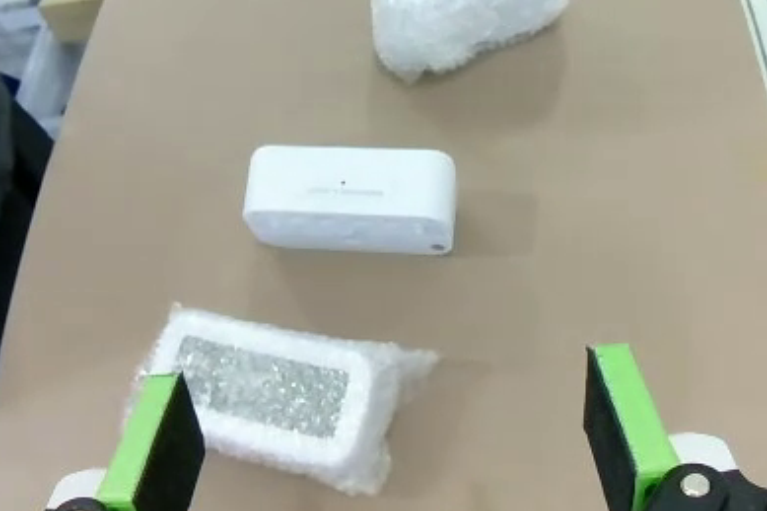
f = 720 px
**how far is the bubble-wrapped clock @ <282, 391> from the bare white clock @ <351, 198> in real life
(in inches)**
4.9 inches

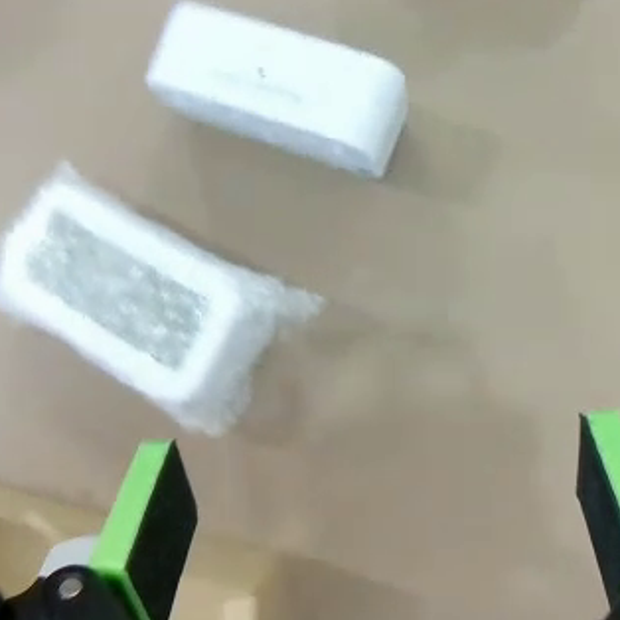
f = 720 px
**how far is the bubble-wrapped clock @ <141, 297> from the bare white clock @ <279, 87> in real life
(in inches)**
5.1 inches

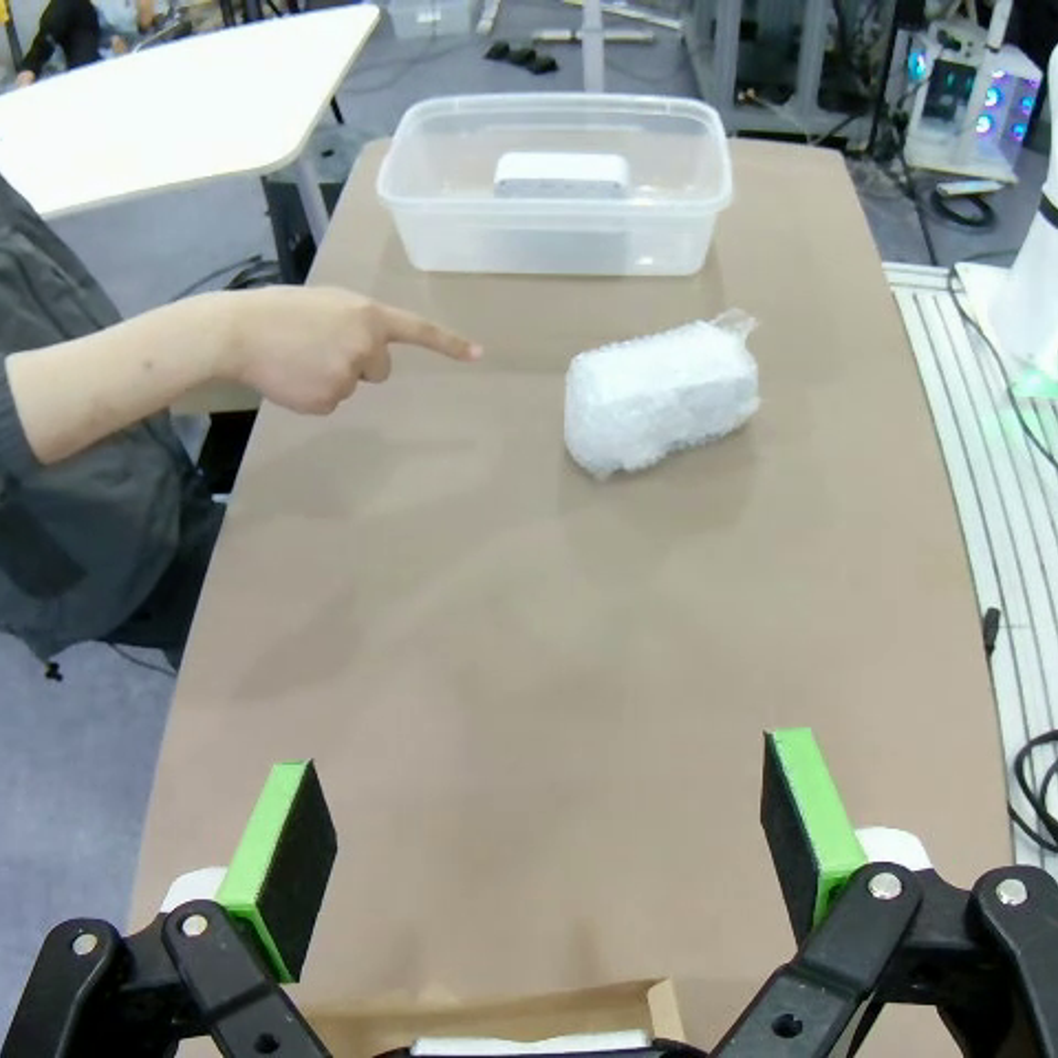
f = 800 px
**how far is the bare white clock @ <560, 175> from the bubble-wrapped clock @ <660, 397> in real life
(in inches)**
12.0 inches

